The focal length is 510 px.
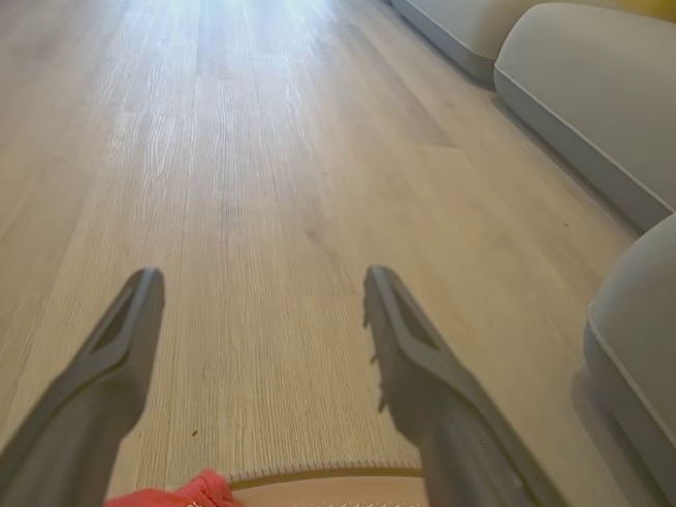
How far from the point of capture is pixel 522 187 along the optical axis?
1.308m

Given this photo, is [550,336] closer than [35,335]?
No

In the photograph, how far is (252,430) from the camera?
0.616m

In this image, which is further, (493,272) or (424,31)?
(424,31)

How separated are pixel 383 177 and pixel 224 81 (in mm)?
609

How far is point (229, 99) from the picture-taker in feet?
4.456

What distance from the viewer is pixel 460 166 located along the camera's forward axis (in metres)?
1.322

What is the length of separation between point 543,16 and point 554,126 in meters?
0.379

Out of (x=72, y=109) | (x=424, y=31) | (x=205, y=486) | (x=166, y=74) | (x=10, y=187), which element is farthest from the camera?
(x=424, y=31)

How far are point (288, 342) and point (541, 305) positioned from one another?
1.575ft

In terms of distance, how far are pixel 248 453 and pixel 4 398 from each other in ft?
0.973

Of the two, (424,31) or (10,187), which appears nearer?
(10,187)

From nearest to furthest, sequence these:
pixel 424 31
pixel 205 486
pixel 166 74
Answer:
1. pixel 205 486
2. pixel 166 74
3. pixel 424 31

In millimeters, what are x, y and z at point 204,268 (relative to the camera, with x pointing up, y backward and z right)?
(-25, -812, -221)

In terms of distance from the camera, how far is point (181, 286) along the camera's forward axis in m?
0.767

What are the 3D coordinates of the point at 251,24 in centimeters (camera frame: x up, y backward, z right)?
(94.5, -197.9, -35.7)

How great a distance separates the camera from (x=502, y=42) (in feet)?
5.894

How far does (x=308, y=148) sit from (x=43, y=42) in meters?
0.921

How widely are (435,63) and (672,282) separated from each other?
1620 mm

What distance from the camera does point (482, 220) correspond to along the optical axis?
3.718 ft

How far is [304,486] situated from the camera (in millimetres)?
440

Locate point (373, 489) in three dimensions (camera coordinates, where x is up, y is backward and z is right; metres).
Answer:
(-0.209, -0.464, 0.029)

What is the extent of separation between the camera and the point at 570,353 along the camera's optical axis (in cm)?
86.2
